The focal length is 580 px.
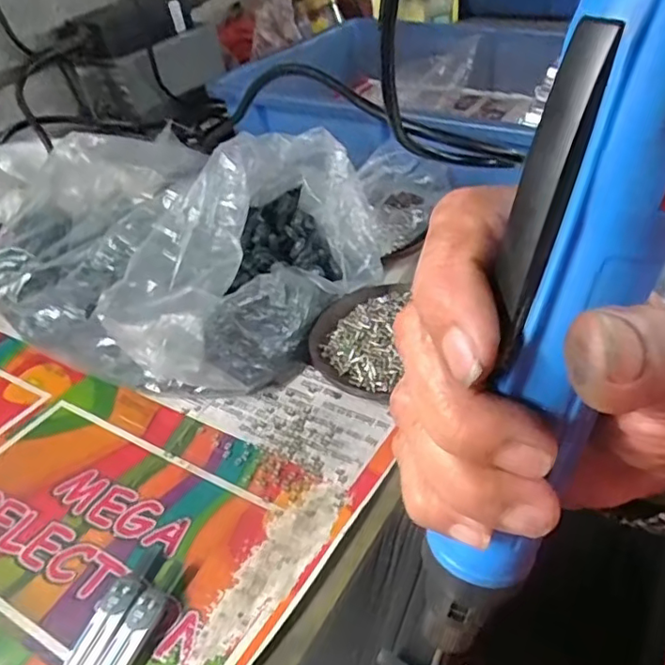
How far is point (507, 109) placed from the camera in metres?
0.71

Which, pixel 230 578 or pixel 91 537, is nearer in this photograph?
pixel 230 578

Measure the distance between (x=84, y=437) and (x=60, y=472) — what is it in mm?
29

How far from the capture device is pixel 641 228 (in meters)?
0.11

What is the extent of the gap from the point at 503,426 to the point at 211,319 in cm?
25.3

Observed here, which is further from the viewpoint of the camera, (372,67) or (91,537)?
(372,67)

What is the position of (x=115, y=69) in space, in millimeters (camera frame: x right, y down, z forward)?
(-225, -275, 661)

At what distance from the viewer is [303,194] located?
48.4 centimetres

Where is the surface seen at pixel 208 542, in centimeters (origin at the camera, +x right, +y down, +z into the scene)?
(-6.2, 10.8, 29.9)

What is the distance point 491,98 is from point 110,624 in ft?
2.27

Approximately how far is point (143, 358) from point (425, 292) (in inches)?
10.28

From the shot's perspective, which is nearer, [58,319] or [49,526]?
[49,526]

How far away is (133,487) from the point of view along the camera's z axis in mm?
338

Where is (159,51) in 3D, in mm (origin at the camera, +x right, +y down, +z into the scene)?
(-187, -308, 689)

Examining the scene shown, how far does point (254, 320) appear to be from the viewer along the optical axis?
37.1 cm

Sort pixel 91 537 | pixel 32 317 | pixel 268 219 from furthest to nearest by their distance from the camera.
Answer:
pixel 268 219
pixel 32 317
pixel 91 537

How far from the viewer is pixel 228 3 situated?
2.757ft

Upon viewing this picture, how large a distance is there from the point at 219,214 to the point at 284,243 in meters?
0.05

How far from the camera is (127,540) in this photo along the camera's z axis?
311mm

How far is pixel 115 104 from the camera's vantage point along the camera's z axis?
696 millimetres

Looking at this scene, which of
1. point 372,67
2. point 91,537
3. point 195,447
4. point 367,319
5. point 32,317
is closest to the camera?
point 91,537

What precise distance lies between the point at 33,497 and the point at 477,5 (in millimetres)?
1146

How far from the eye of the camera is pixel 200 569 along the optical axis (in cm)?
28.8
